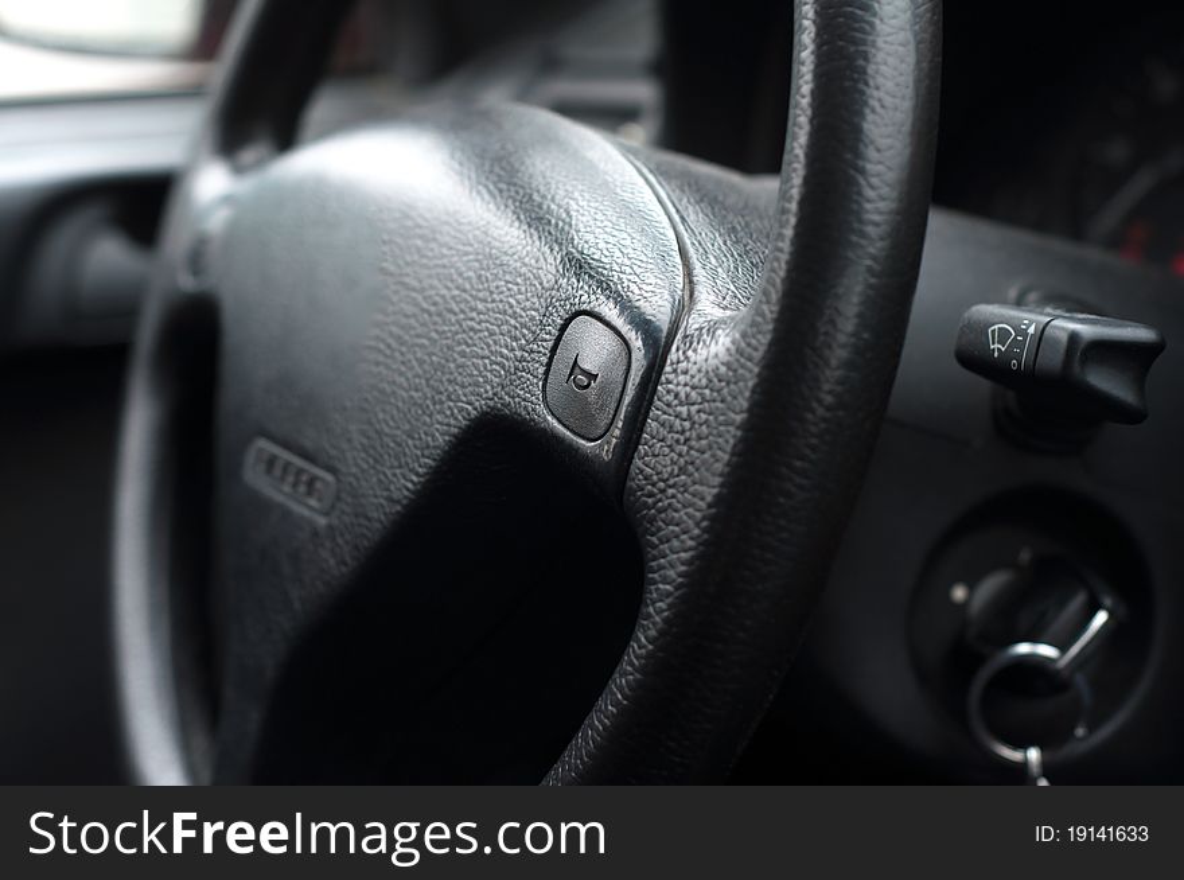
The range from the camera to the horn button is 0.44 m.
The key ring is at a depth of 0.51 m.
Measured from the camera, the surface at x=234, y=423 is 0.57 m away.
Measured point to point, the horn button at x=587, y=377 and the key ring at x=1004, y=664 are 0.14 m apart.
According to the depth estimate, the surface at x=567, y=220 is 0.48 m from the camera.
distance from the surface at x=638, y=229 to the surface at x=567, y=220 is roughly 0.02 m
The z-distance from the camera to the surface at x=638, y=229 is 0.46 m.
